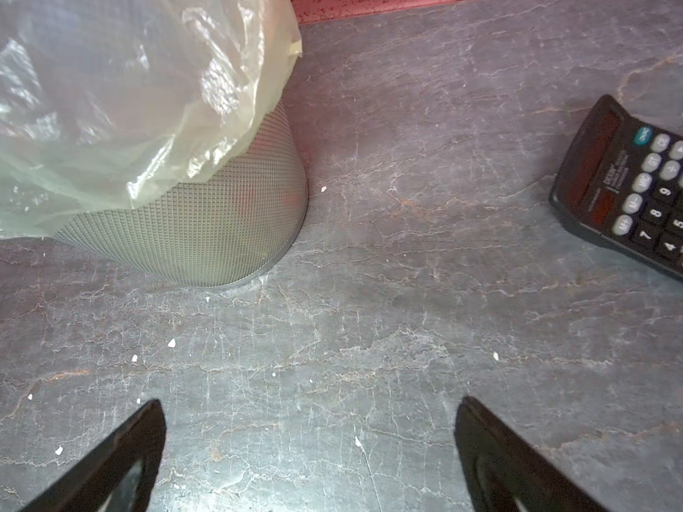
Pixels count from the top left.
[request] Looking down the gripper's axis, how far ahead of the tips is the black calculator at (x=652, y=203)? Give it in centimetres. Return JSON.
[reply] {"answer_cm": 17.9}
[request] Say whether the arm needs to shift left or right to align with the black calculator at (x=652, y=203). Return JSON.
[reply] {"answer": "right"}
